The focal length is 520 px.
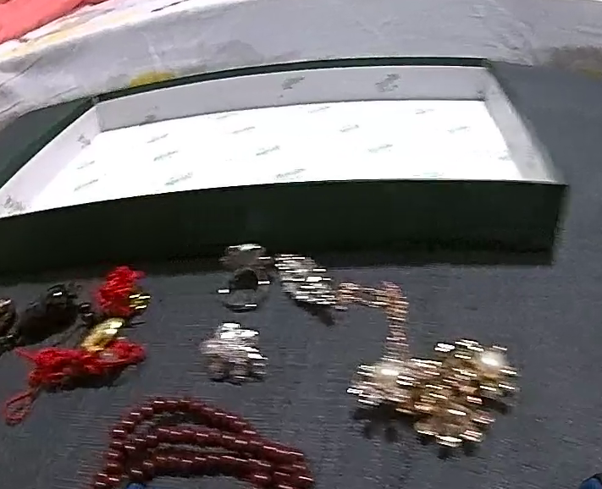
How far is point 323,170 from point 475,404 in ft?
0.593

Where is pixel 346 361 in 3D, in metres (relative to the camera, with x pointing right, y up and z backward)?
(0.016, -0.040, -0.176)

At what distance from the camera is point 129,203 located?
0.225 m

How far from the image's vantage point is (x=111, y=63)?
26.86 inches

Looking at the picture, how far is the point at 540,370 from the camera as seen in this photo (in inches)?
6.24

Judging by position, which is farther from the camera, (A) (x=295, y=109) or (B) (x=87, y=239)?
(A) (x=295, y=109)

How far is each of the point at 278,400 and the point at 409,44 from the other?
0.521 meters

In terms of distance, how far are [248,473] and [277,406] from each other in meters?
0.028

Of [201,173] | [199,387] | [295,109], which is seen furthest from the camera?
[295,109]

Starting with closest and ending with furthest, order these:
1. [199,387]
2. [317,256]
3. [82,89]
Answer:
[199,387] → [317,256] → [82,89]

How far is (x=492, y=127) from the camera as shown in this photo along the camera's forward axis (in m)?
0.329

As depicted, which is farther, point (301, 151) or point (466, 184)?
point (301, 151)

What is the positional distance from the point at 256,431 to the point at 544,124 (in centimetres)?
30.4

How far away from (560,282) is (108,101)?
381 millimetres

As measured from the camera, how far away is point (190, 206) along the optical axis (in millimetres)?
223

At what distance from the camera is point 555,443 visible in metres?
0.133

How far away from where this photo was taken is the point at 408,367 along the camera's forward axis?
0.503 feet

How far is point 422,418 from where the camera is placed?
0.491 ft

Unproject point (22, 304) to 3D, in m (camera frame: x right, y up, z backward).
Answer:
(-0.143, -0.024, -0.238)

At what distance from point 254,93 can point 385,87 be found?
10.2 cm

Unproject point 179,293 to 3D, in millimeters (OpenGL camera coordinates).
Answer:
(-53, -20, -223)

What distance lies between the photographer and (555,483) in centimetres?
12.2

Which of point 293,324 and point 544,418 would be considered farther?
point 293,324
